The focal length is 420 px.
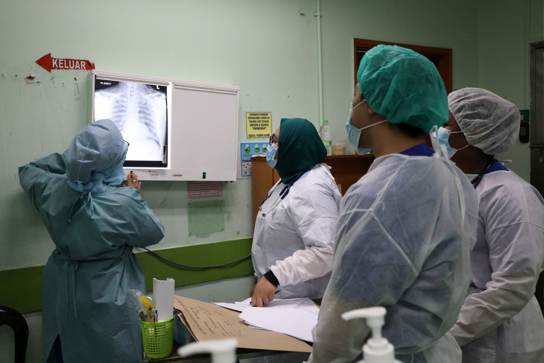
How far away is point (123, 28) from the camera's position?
2348 mm

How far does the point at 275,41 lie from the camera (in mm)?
2812

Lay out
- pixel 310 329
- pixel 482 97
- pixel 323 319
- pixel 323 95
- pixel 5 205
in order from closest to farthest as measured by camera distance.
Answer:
pixel 323 319
pixel 310 329
pixel 482 97
pixel 5 205
pixel 323 95

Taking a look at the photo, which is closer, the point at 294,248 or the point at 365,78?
the point at 365,78

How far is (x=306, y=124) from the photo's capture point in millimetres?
2002

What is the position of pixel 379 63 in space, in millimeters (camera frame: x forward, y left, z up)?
(1021, -262, 285)

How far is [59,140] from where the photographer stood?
2227 mm

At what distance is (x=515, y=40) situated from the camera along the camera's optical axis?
3.30 metres

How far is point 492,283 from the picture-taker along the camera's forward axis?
133cm

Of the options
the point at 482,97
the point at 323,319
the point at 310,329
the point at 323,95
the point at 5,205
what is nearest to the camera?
the point at 323,319

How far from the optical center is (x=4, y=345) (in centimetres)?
211

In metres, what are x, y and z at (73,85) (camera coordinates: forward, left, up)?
(2.24, 1.06, 0.51)

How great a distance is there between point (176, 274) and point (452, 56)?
2.80m

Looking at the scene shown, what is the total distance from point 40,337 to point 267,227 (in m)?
1.39

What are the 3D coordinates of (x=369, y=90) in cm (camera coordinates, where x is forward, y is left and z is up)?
(102, -24, 22)

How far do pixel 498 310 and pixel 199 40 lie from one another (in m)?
2.11

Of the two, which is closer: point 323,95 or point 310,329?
point 310,329

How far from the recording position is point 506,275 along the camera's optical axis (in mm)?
1304

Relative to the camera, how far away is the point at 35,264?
219cm

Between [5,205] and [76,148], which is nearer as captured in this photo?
[76,148]

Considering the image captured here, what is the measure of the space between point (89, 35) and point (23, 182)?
0.85m

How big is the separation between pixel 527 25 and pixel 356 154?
1.69 metres

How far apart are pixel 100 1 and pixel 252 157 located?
122cm
